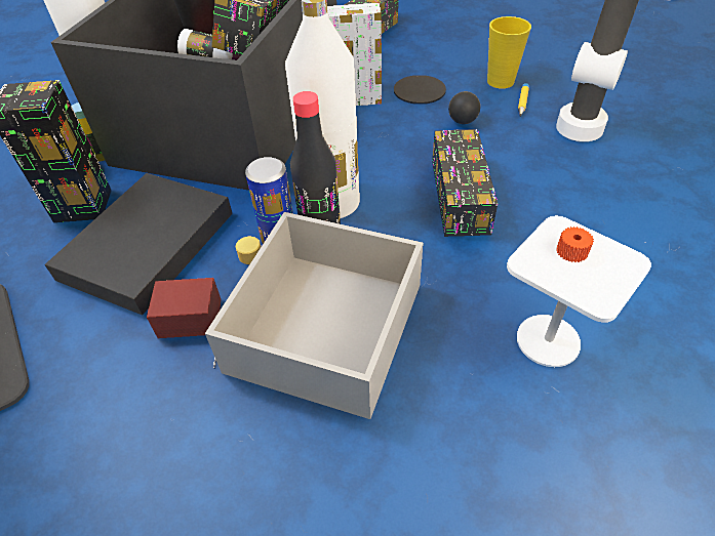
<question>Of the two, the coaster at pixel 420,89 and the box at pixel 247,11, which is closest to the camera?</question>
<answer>the box</answer>
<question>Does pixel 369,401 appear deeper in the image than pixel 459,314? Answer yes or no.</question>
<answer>no</answer>
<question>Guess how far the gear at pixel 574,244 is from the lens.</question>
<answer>56.5 centimeters</answer>
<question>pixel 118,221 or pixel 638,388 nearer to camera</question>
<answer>pixel 638,388</answer>
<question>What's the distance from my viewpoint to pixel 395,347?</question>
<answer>67.6 centimeters</answer>
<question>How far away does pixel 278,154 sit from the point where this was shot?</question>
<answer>91.5 centimeters</answer>
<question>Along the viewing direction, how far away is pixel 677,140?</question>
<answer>95.5 centimeters</answer>
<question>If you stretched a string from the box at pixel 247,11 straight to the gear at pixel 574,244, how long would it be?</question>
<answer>58.4 centimeters</answer>
